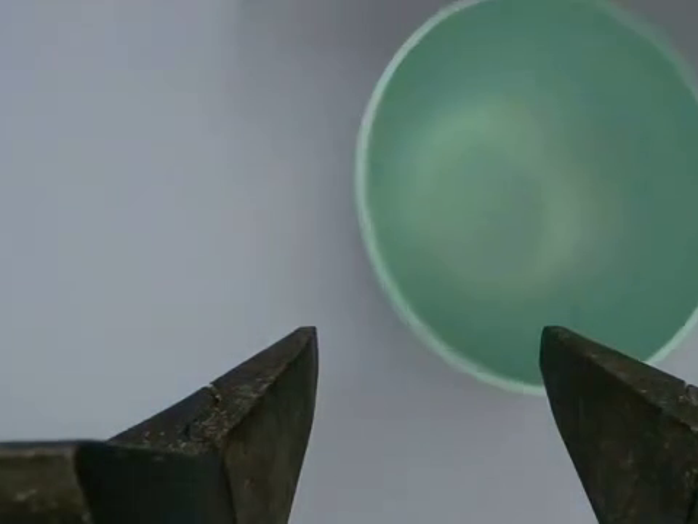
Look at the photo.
Looking at this photo, what's the depth of the surface at (x=151, y=121), in m? Round it. Tell me briefly.
Answer:
I'd say 0.22 m.
What is the depth value of the teal bowl near (x=544, y=189), in m? Round it. Tell me briefly.
Answer:
It's 0.25 m away.
Need depth of the surface at (x=218, y=72) from the camera. Answer in m. Round it. Tell me briefly.
Answer:
About 0.23 m from the camera.
How far apart are the surface at (x=393, y=441) and the teal bowl near (x=544, y=189) in real space, point to point, in m? Round it. Tell me briefly.
Answer:
approx 0.15 m
